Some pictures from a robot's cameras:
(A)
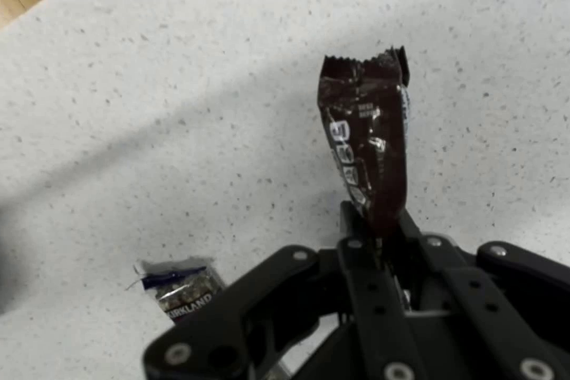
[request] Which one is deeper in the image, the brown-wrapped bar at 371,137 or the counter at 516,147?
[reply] The counter
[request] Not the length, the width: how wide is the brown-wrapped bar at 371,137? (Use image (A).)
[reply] Around 2.5 cm
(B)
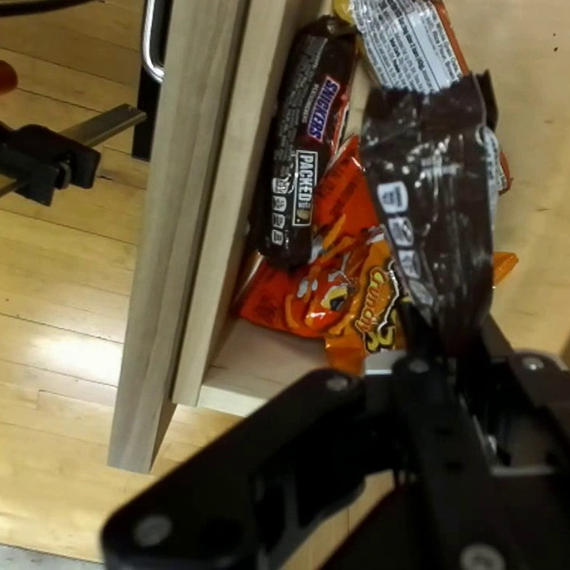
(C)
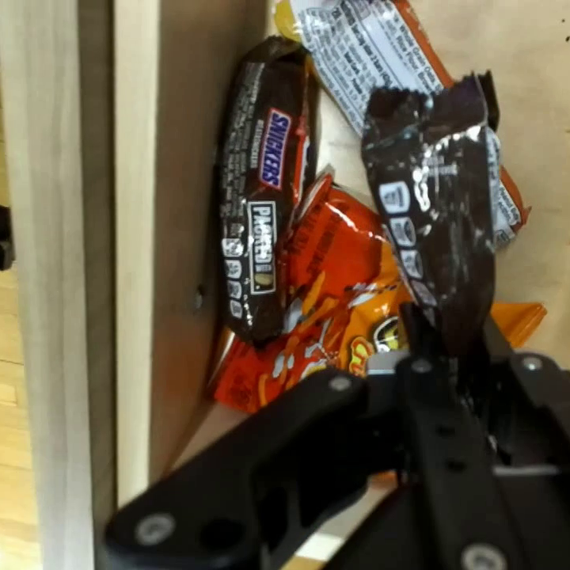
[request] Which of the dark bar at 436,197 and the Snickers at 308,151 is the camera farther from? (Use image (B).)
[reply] The Snickers
